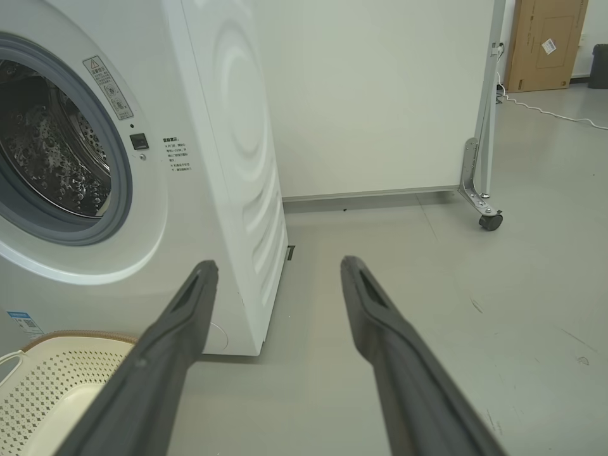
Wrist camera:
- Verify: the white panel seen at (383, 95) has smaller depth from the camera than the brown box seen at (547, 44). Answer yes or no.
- Yes.
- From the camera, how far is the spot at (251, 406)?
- 55.2 centimeters.
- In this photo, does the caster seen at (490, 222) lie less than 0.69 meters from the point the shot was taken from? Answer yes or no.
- No.
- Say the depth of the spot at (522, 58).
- 233.7 centimeters.
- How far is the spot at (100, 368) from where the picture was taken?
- 58.2 centimeters.
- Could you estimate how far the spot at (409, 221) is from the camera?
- 103.1 centimeters.
